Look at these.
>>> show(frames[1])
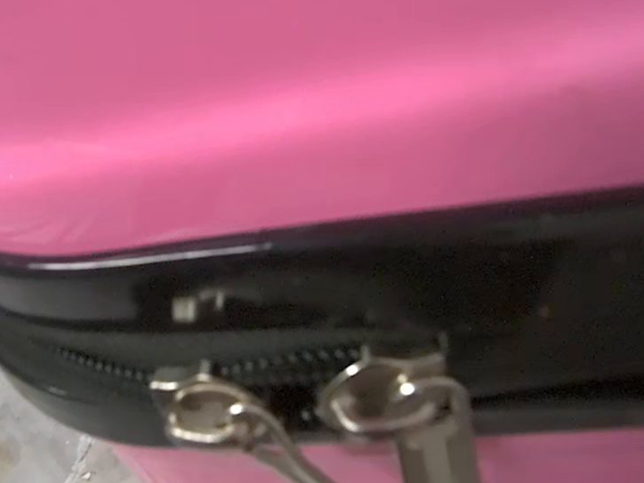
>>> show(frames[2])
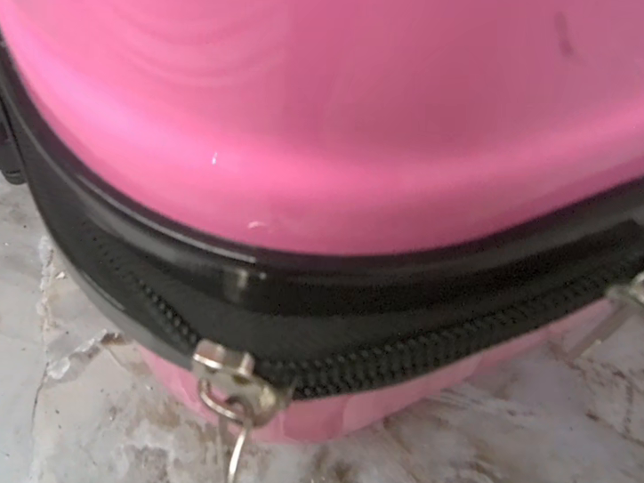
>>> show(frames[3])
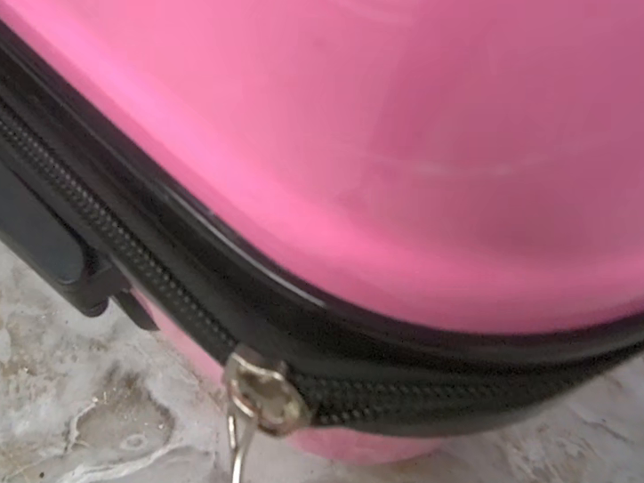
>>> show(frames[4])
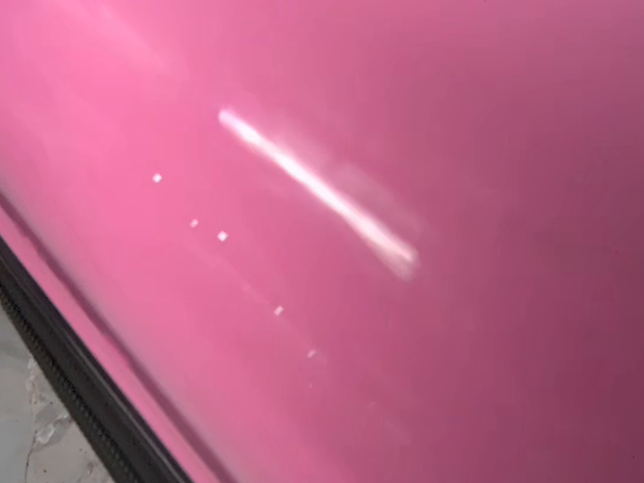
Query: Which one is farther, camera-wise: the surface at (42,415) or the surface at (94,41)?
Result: the surface at (42,415)
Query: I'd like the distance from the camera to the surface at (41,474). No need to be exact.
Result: 24 cm
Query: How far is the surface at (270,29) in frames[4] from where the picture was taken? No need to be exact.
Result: 6 cm
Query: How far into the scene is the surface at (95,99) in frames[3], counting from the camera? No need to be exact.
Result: 9 cm
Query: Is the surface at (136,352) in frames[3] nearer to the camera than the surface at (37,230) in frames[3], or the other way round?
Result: the surface at (37,230) in frames[3]
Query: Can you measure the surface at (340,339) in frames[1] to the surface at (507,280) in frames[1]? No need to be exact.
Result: 2 cm
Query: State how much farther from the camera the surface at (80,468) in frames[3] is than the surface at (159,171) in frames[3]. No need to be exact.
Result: 12 cm
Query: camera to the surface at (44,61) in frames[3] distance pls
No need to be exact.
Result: 9 cm
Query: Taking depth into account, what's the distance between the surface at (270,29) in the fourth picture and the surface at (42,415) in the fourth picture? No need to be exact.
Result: 25 cm
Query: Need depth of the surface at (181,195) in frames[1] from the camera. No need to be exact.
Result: 7 cm
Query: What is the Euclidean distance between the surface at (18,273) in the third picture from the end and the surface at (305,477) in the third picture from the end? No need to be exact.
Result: 13 cm
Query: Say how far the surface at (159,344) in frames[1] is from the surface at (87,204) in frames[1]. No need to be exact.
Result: 2 cm
